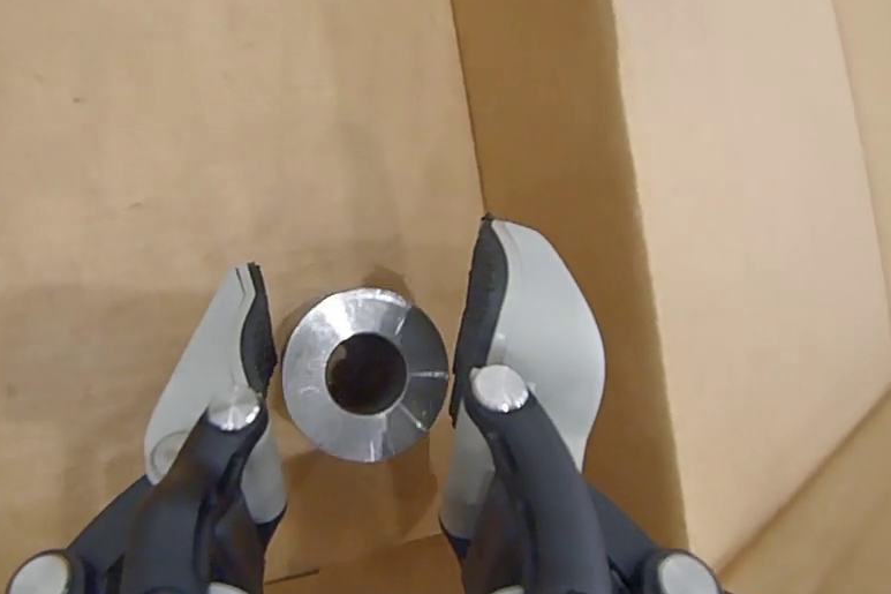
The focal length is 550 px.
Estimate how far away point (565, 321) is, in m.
0.10
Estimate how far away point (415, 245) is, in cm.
17.8
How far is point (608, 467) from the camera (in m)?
0.14
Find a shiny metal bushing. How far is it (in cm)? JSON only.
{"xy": [414, 377], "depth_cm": 11.8}
